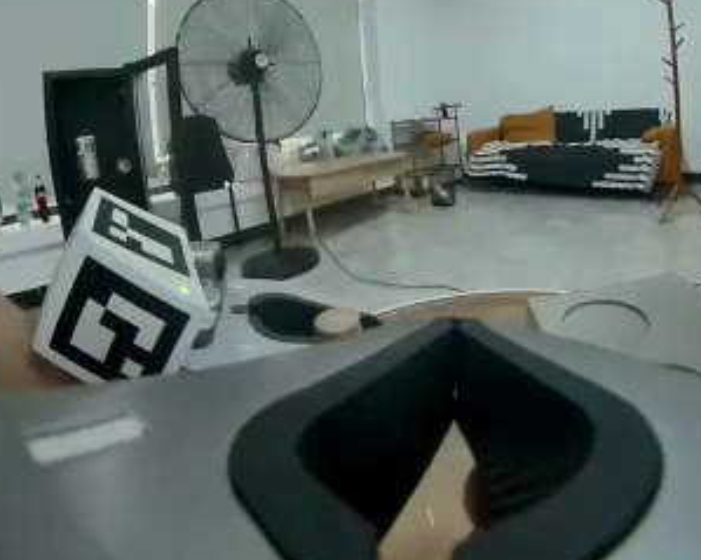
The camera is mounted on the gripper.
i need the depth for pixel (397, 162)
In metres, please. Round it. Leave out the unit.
2.3

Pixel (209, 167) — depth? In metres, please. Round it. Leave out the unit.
2.1

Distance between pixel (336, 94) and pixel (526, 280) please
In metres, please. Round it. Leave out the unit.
2.2

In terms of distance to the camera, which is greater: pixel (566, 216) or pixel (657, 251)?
pixel (566, 216)

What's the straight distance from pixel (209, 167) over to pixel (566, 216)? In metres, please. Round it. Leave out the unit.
2.2

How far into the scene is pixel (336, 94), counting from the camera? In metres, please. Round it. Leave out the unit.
2.7

